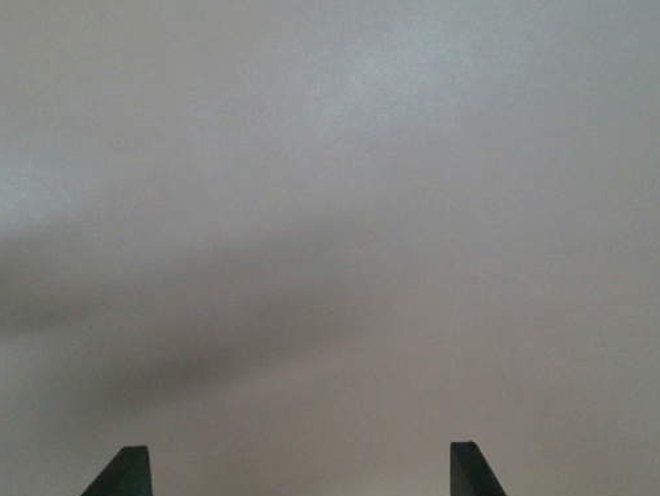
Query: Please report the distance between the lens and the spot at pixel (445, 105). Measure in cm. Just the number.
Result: 58.7
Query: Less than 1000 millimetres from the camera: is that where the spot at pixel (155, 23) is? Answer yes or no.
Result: Yes
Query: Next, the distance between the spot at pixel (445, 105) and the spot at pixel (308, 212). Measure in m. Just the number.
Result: 0.200
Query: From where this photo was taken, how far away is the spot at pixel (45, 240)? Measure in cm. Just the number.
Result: 61.6
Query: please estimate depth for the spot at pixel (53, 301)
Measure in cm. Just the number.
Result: 63.1
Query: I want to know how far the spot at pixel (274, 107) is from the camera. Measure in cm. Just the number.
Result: 58.8
